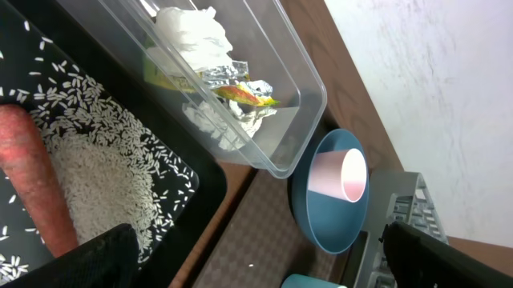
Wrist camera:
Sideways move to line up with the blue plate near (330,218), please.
right: 130 millimetres
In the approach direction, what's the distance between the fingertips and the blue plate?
292 millimetres
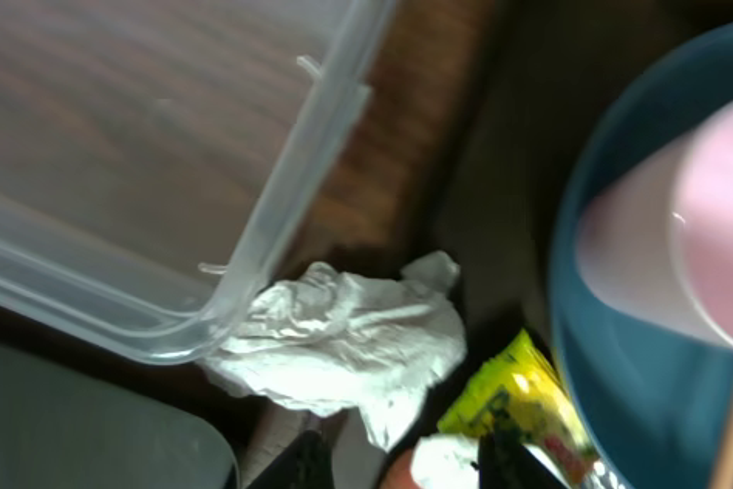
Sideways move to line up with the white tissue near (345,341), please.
left: 18 millimetres
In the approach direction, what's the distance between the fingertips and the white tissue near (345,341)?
76 millimetres
